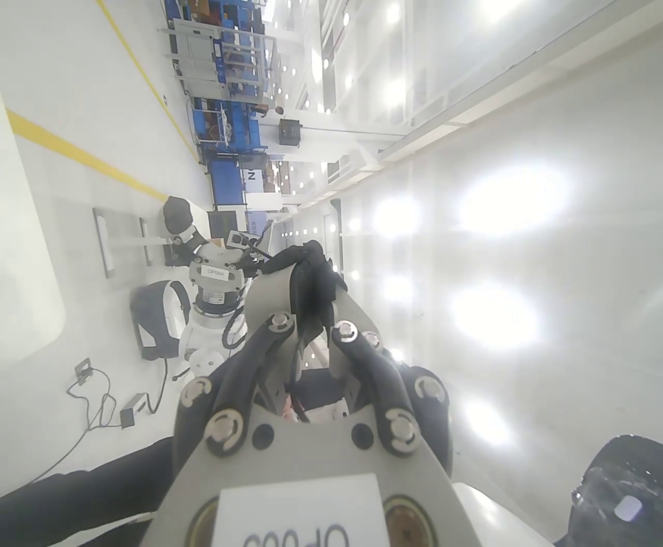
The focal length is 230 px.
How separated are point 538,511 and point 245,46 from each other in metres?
9.101

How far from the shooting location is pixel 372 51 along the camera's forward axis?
4.579m

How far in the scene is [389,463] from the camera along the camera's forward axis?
0.059 meters

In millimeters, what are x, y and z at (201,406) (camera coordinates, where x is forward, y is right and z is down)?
(66, -34, 38)

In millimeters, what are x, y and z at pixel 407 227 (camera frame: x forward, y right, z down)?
(4877, 1883, -933)

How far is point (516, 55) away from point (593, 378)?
3.910 m

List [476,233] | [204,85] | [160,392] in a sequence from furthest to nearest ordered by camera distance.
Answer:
[204,85]
[476,233]
[160,392]

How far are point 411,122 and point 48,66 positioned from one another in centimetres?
485.1

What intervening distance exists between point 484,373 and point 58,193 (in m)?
5.278

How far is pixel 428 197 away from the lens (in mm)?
4366

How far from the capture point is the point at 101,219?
1.759 metres

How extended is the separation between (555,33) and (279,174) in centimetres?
609.9

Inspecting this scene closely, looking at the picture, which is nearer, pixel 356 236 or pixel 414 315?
pixel 414 315

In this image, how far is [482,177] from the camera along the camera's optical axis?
11.332 feet

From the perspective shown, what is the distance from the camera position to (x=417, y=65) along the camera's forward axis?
13.010 feet

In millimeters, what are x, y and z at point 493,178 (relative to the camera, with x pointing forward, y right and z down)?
(3319, 2513, -1332)

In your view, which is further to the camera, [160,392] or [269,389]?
[160,392]

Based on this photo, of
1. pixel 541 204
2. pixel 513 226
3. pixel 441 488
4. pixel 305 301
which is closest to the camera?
pixel 441 488

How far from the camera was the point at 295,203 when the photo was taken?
7434mm

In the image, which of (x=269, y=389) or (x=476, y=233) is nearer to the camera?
(x=269, y=389)

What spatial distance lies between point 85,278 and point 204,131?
5.177m

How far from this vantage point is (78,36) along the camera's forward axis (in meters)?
1.763

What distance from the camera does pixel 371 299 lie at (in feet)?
19.405
